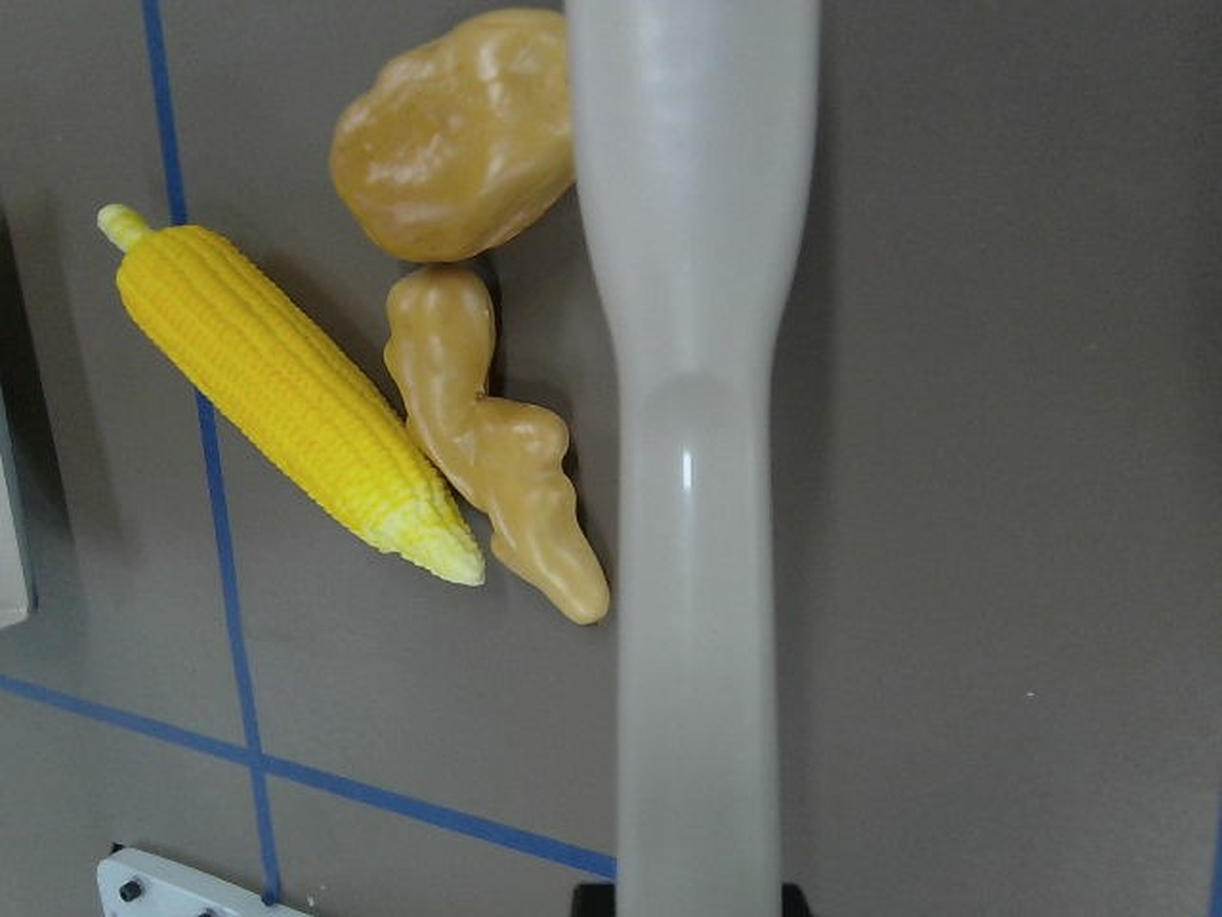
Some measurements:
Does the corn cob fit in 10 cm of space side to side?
Yes.
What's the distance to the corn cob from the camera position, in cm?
31.9 cm.
